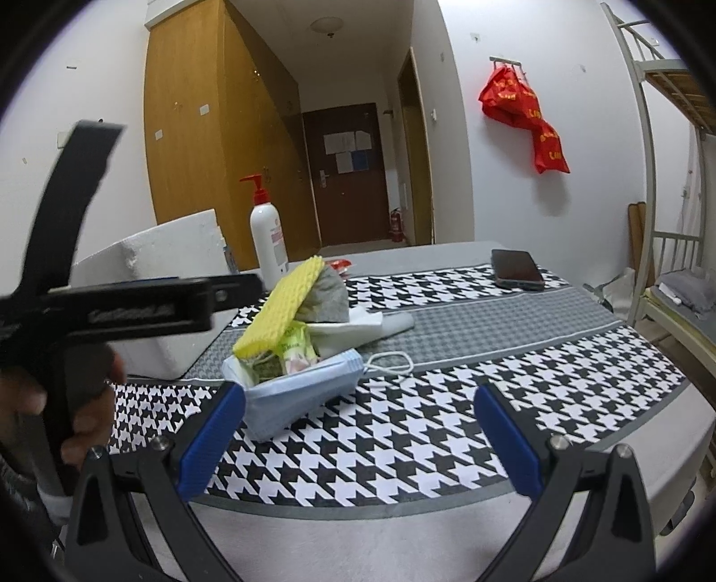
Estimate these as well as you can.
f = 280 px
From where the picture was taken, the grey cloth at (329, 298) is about 297 mm away.
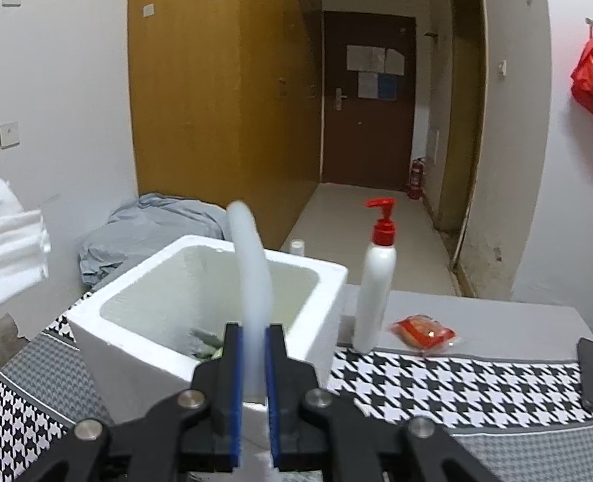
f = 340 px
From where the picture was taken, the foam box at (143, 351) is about 188 mm away.
